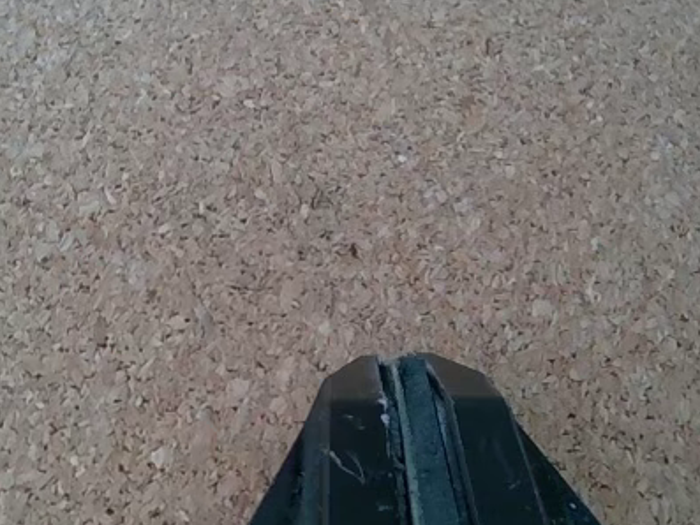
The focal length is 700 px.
> Can you tell how far point (381, 404) is from the camera? Answer in a sentence.
Point (381, 404) sits about 7.4 centimeters away.
> Tell me the distance from the viewpoint to point (605, 62). Tell me briefly.
Somewhere near 13.7 centimeters.
> How far away from the viewer does point (554, 428) sit? Tell me briefly.
About 10.5 centimeters from the camera.
> Say how far point (381, 404) is from point (554, 428). Answer in a sentence.
I get 4.2 centimeters.
> am i right that point (267, 224) is further from camera than point (443, 406)
(yes/no)
yes
> what's the real distance point (159, 67) to point (443, 406)
Answer in a sentence.
It comes to 9.4 centimeters.
> What is the Euclidean distance between point (605, 62) and point (104, 196)? Answer in a sentence.
The distance is about 9.7 centimeters.
